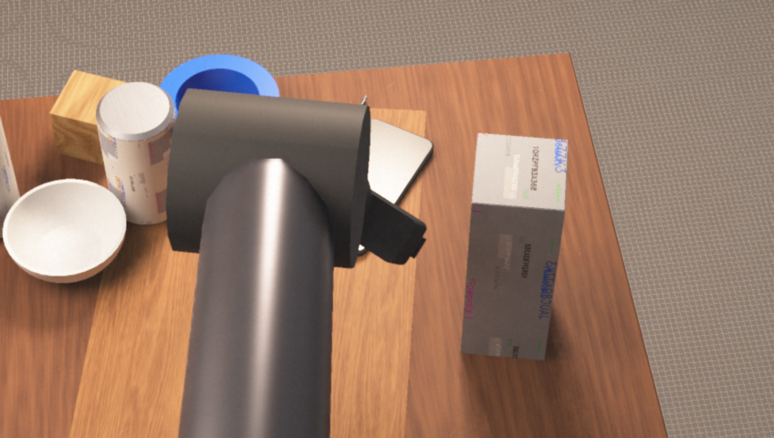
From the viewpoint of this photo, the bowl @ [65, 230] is 1.55 m away.
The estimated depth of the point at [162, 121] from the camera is 1.47 m.
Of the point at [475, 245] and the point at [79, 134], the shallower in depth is the point at [475, 245].
